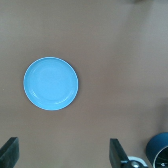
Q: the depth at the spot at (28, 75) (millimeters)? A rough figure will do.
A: 563 mm
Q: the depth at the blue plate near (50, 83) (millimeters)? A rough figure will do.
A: 581 mm
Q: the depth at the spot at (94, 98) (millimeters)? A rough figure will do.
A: 605 mm
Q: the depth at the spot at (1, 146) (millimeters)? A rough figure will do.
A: 634 mm
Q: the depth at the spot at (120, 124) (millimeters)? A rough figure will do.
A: 634 mm
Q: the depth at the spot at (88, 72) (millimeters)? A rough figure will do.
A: 582 mm
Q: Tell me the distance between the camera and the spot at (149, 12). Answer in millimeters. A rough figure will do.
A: 546 mm
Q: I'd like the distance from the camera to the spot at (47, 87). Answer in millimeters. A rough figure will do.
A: 583 mm
